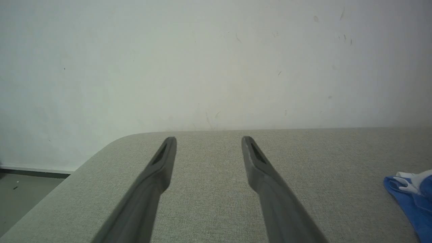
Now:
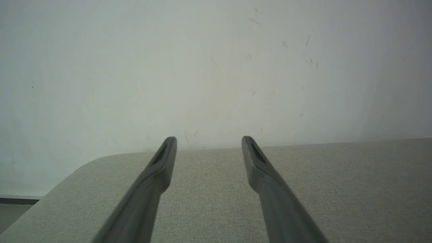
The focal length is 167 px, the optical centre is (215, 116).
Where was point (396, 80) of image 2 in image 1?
out of view
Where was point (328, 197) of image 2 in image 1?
[359, 178]
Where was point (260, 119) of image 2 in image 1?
[284, 101]
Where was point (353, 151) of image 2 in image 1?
[387, 134]
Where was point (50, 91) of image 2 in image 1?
[79, 72]
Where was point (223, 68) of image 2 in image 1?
[247, 46]
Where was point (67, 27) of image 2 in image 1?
[93, 8]
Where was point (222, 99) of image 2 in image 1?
[245, 79]
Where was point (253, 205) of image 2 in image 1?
hidden
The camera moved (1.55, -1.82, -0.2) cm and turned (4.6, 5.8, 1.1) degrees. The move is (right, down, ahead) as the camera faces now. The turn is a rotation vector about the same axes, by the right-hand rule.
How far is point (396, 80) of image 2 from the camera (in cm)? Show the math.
Match in image 1: out of view, so can't triangulate
Depth ~ 46.3 cm
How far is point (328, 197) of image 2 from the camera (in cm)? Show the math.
Match in image 1: (359, 178)
Lens distortion: too large to triangulate
Depth ~ 25.7 cm
